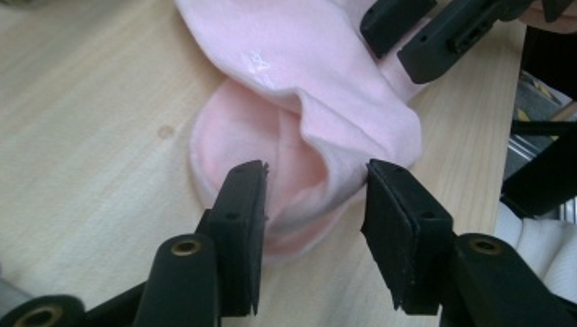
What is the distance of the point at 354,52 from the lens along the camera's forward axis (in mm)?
170

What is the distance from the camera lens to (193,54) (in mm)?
157

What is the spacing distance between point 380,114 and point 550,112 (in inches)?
64.25

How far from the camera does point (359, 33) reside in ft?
0.579

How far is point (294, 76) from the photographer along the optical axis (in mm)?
147

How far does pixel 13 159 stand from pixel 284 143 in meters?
0.090

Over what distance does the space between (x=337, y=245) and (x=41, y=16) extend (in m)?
0.151

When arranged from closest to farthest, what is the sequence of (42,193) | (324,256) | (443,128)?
(42,193)
(324,256)
(443,128)

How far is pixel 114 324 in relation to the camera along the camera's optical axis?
0.061 meters

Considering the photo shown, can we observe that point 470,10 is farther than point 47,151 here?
Yes

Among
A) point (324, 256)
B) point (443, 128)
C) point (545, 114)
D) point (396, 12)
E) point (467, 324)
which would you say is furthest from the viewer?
point (545, 114)

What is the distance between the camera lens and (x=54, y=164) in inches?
4.64

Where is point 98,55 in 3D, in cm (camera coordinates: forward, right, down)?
(14.1, -7.7, -4.4)

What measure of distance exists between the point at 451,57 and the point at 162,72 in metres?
0.122

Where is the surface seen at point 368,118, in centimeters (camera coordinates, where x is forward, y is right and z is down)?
(14.4, 3.2, -1.8)

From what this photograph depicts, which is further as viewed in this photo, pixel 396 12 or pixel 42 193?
pixel 396 12

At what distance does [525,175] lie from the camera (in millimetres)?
419

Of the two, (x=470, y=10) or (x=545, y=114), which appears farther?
(x=545, y=114)

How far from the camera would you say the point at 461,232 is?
0.539ft

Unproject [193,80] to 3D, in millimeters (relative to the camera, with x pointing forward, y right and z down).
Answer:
(151, -41, -36)

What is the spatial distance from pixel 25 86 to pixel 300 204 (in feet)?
0.363

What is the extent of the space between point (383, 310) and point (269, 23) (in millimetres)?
132

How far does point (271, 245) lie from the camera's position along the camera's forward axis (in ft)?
0.380
